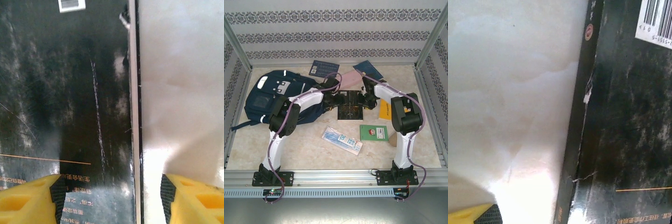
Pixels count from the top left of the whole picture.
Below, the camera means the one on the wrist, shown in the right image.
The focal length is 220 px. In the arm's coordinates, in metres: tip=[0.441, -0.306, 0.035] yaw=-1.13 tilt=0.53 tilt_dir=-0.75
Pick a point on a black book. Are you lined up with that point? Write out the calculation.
Black book: pixel (660, 134)
Where the gripper would land: (583, 215)
Error right in the image ≈ 0.038 m
Error up in the image ≈ 0.032 m
Image right, in the arm's axes = (cos(yaw), sin(yaw)) = (cos(-1.13), sin(-1.13)) = (0.427, -0.904)
Image up, in the arm's axes = (-sin(yaw), cos(yaw)) = (0.904, 0.427)
Move = error right × image right + error up × image up = 0.038 × (0.427, -0.904) + 0.032 × (0.904, 0.427) = (0.045, -0.021) m
Goal = tip + move = (0.441, -0.306) + (0.045, -0.021) = (0.486, -0.327) m
Length of the move = √(0.045² + (-0.021)²) = 0.050 m
Lined up (within 0.02 m)? 0.050 ≥ 0.02, so no
